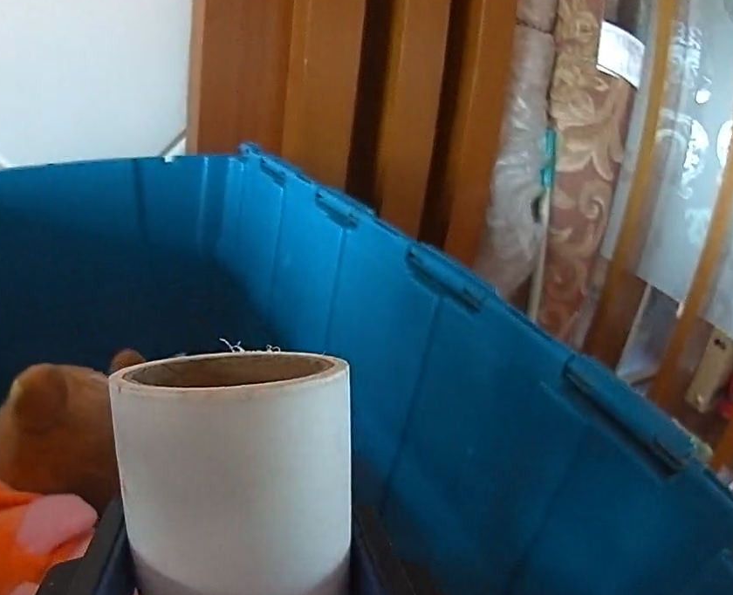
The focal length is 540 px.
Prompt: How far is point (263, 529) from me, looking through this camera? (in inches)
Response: 3.2 inches

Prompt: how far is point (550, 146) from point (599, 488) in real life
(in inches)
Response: 33.9 inches

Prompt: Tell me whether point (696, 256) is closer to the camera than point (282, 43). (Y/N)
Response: N

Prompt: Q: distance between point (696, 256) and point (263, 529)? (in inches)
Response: 48.4 inches

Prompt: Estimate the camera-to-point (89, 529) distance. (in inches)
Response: 9.0 inches

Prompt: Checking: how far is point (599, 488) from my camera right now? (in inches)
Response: 7.3 inches

